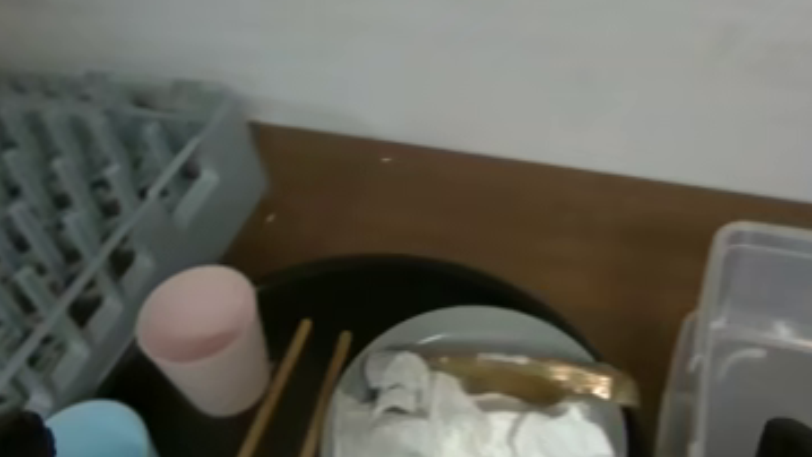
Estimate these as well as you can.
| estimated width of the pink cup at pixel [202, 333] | 7.2 centimetres |
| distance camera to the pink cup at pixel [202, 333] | 48.8 centimetres |
